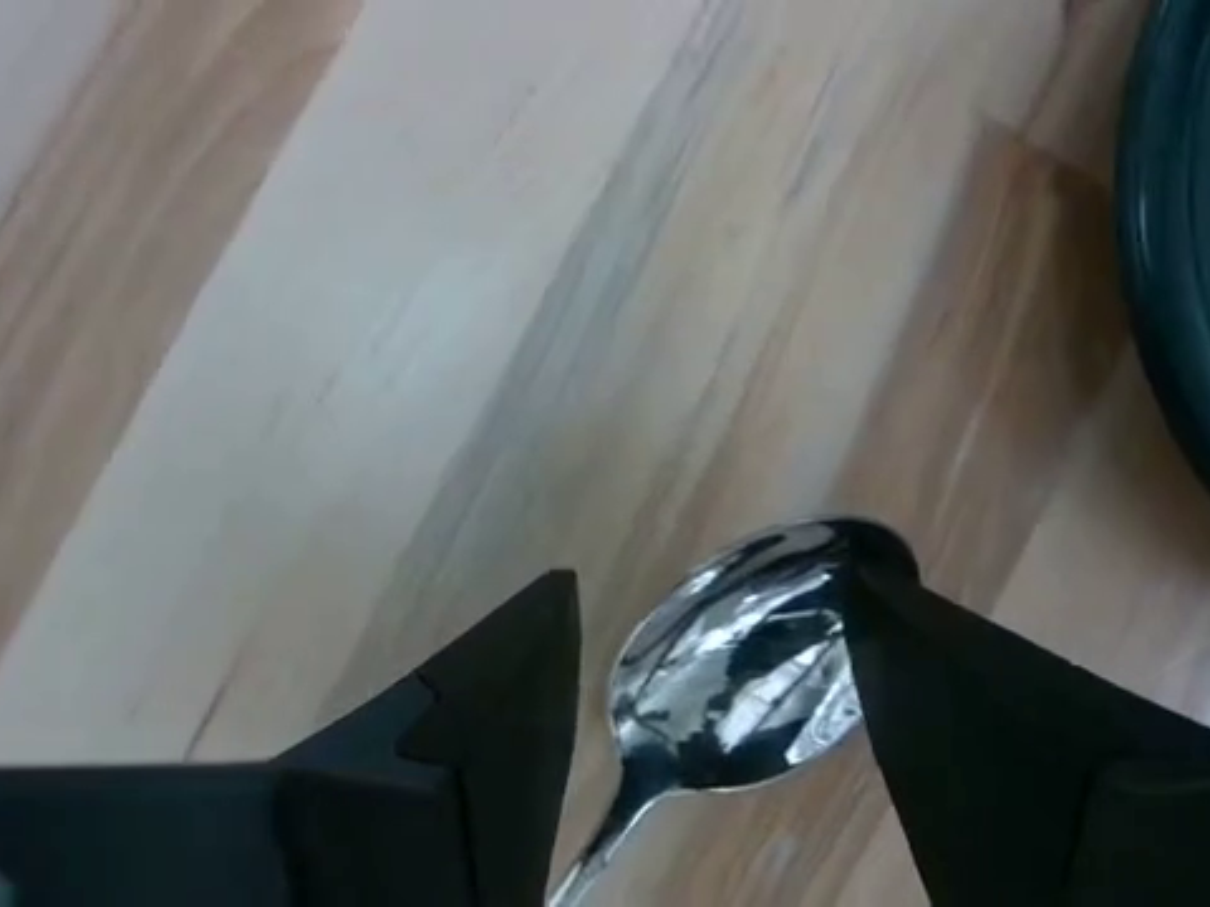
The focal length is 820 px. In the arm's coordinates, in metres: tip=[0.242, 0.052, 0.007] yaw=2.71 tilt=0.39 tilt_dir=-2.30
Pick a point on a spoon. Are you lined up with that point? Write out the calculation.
Spoon: at (737, 686)
Going straight down, the gripper lands at: (696, 591)
Error right in the image ~ 0.006 m
Error up in the image ~ -0.014 m
Image right, in the arm's axes = (cos(yaw), sin(yaw)) = (cos(2.71), sin(2.71)) = (-0.908, 0.418)
Image up, in the arm's axes = (-sin(yaw), cos(yaw)) = (-0.418, -0.908)
Move = error right * image right + error up * image up = 0.006 * (-0.908, 0.418) + (-0.014) * (-0.418, -0.908) = (0.000, 0.015) m
Target = tip + move = (0.242, 0.052) + (0.000, 0.015) = (0.242, 0.067) m
Length of the move = sqrt(0.000**2 + 0.015**2) = 0.015 m
Lined up (within 0.02 m)? 0.015 < 0.02, so yes
